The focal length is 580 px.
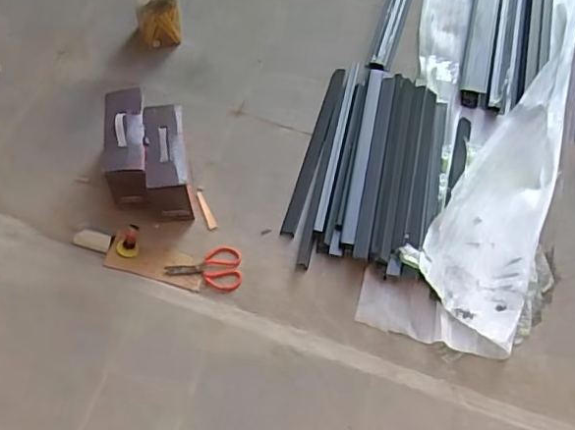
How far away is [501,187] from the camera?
1.637m

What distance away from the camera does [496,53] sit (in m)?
1.851

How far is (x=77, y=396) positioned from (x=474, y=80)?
1427 millimetres

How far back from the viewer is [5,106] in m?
1.728

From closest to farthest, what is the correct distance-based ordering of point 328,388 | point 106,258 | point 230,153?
point 328,388 → point 106,258 → point 230,153

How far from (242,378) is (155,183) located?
0.503 metres

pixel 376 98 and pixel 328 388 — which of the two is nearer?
pixel 328 388

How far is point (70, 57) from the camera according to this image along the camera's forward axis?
182.4cm

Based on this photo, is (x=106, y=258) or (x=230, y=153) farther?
(x=230, y=153)

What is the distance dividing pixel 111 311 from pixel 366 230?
26.44 inches

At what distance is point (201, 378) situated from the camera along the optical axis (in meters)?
1.321

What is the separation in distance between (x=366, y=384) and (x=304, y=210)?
49.8 cm

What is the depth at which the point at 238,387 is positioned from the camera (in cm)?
127.8

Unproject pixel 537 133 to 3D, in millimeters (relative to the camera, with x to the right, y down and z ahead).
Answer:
(732, -241, 1704)

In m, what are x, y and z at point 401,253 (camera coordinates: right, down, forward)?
(0.294, 0.100, 1.500)

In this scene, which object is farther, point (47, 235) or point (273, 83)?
point (273, 83)

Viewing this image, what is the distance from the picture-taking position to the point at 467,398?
1398mm

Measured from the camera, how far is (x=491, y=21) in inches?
74.88

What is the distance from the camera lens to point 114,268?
148.0cm

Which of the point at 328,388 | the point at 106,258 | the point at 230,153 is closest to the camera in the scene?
the point at 328,388

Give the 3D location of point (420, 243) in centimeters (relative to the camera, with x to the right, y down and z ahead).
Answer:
(34.6, 7.6, 151.5)

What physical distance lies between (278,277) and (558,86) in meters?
1.077

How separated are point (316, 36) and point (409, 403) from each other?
43.22 inches
